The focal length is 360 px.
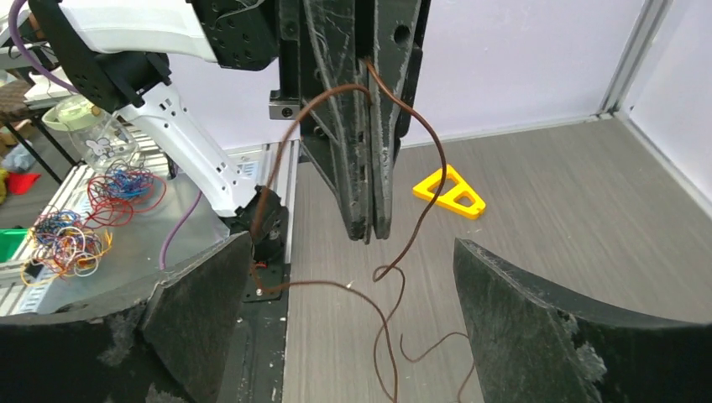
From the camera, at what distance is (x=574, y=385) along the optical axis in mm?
68

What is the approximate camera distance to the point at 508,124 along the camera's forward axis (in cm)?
87.1

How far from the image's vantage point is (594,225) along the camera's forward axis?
60.9 centimetres

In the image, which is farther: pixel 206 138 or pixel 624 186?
pixel 624 186

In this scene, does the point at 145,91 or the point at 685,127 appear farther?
the point at 685,127

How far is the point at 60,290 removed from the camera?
26.32 inches

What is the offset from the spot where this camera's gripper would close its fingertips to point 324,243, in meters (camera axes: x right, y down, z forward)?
(-0.058, 0.056, 0.511)

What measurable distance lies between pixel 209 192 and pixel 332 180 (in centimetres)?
39.4

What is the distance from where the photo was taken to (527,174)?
2.306 feet

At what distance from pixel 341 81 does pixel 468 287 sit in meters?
0.09

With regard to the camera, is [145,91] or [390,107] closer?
[390,107]

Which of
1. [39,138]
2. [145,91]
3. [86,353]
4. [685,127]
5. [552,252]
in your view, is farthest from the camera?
[39,138]

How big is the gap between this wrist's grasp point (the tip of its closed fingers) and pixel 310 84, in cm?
8.2

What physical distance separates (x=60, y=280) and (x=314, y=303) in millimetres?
507

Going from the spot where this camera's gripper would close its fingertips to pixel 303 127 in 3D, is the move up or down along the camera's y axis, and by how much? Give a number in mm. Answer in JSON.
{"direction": "up", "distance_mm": 57}

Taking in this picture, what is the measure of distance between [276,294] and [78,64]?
0.40 m

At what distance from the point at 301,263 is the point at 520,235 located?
0.38 metres

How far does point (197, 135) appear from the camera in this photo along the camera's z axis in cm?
47.8

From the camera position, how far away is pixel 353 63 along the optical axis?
5.60 inches

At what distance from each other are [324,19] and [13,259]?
89.3 cm

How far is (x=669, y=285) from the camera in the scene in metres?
0.53

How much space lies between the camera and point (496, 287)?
0.10 metres

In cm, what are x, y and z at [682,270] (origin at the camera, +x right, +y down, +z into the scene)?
(48.4, 10.2, 53.7)

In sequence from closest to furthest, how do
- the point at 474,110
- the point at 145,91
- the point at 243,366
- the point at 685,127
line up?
the point at 145,91 → the point at 243,366 → the point at 685,127 → the point at 474,110

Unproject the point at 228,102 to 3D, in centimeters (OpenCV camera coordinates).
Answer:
(-27.9, -21.8, 78.1)

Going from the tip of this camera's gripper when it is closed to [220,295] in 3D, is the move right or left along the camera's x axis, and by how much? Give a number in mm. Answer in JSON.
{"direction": "left", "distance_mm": 42}

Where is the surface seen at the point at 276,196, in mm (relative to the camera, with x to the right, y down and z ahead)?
(-130, -9, 582)
